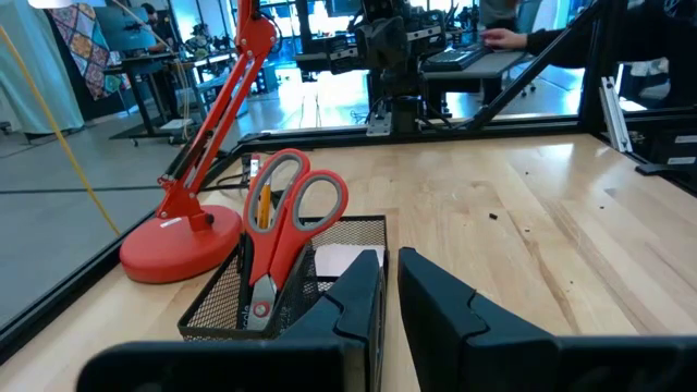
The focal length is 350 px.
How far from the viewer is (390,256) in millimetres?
401

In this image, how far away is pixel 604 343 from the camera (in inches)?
1.33

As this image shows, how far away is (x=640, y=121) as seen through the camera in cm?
67.8

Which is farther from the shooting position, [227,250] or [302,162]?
[227,250]

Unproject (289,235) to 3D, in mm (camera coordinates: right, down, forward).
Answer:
(-45, 26, 254)

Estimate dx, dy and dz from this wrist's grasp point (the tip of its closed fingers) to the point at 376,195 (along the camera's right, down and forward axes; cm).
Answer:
(2.8, -2.6, 43.0)

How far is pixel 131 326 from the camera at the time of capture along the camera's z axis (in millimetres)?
338

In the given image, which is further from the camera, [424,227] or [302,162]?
[424,227]

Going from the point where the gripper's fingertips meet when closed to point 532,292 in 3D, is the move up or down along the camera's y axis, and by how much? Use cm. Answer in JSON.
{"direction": "down", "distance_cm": 6.7}

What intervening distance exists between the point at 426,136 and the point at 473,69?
524 millimetres

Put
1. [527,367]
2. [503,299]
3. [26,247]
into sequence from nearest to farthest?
[527,367] < [503,299] < [26,247]

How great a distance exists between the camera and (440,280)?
0.081 m

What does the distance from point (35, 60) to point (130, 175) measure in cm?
282.9

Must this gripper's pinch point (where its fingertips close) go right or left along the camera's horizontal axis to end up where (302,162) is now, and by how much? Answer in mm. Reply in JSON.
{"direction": "left", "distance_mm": 46}

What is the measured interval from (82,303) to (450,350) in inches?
17.66

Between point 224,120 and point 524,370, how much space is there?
43.1cm

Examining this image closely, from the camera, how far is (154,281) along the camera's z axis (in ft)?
1.282

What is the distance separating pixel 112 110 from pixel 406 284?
6.424 metres

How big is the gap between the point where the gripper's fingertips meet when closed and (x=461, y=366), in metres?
0.053

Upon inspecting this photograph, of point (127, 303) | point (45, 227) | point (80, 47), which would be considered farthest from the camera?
point (80, 47)

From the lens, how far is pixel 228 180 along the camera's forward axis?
65.3 cm

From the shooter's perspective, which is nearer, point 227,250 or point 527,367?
point 527,367

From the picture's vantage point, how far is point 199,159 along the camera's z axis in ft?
1.384

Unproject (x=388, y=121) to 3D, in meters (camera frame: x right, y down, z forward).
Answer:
(0.084, -0.179, 0.804)

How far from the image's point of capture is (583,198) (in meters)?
0.467

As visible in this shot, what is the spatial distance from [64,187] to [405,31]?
3620 mm

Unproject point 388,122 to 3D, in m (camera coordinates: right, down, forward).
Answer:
(0.084, -0.176, 0.804)
